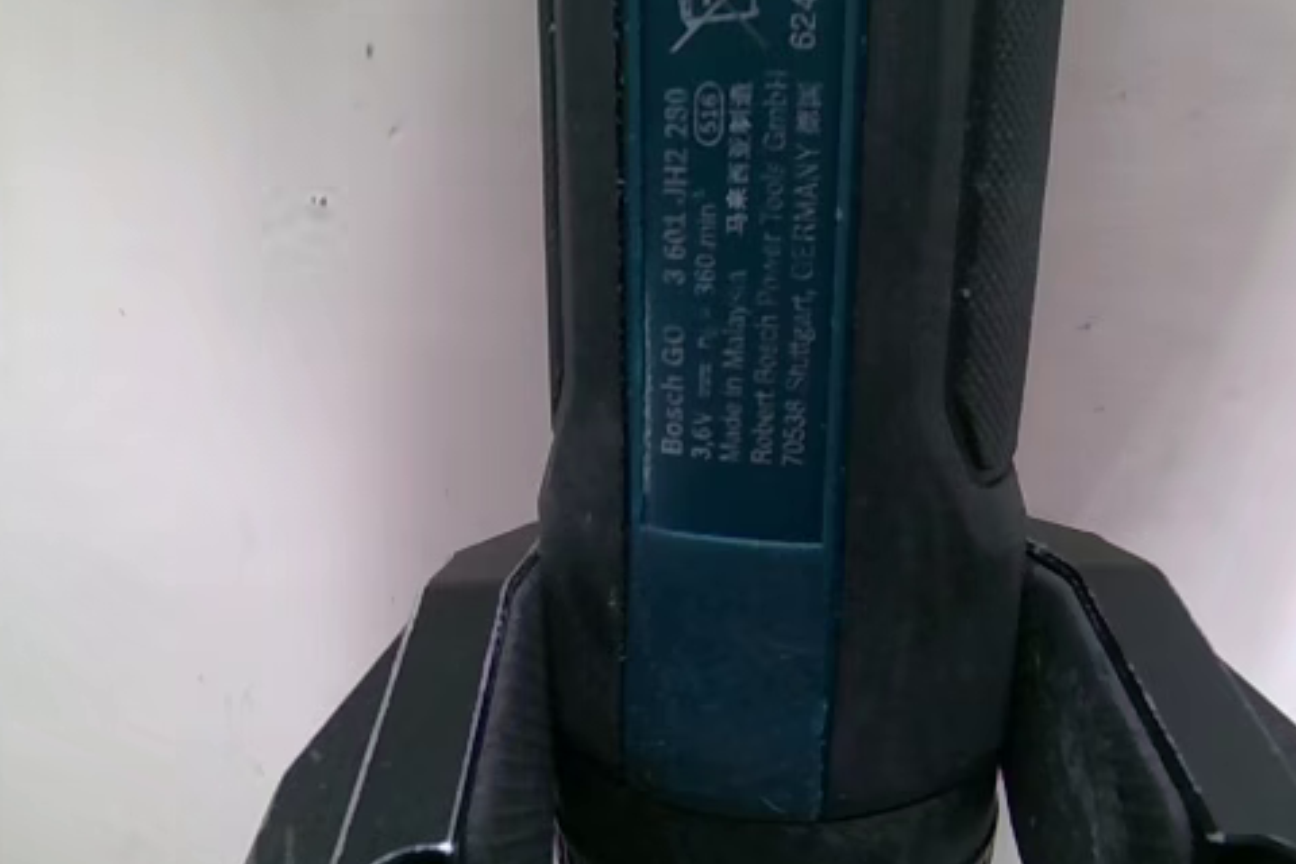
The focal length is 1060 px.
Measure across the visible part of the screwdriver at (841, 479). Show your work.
Physical size ~ 3.2 cm
Edge pixels: (546, 479), (1013, 479)
Size in the image = 1013 - 546 = 467 px
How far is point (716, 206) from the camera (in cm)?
6.5
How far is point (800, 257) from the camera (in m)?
0.064
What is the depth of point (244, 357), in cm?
11.3
